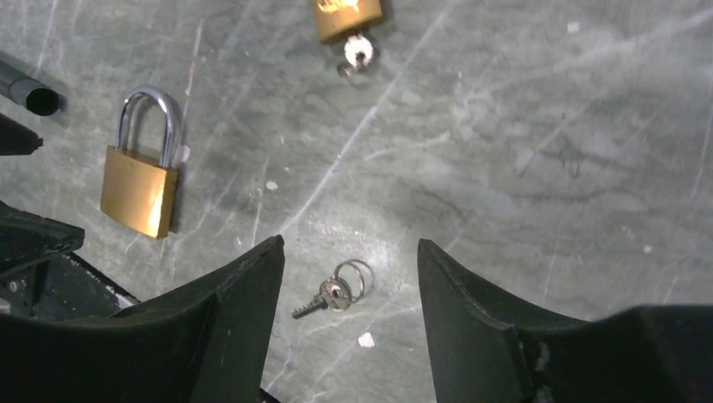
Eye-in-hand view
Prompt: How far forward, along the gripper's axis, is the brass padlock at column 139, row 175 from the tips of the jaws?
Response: approximately 3.6 inches

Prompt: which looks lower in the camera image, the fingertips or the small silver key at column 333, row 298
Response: the small silver key at column 333, row 298

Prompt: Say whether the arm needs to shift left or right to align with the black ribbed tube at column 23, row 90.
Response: left

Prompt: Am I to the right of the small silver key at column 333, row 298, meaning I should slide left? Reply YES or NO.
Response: YES

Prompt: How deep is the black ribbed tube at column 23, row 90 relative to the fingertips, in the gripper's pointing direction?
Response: approximately 6.7 inches

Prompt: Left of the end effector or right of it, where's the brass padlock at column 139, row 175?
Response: left

